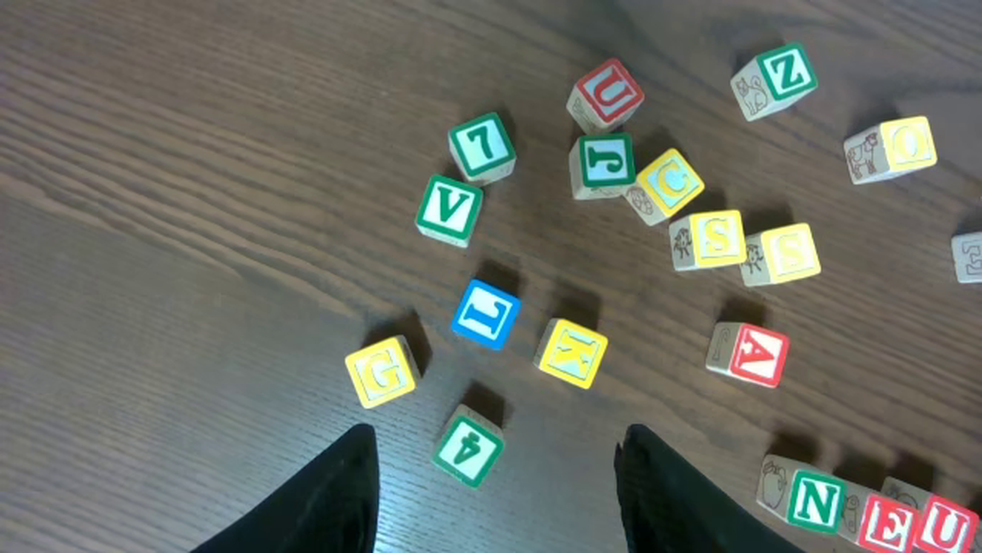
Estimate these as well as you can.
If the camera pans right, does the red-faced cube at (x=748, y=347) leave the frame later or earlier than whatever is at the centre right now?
later
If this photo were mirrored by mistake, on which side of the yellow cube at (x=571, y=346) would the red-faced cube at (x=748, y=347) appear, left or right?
left
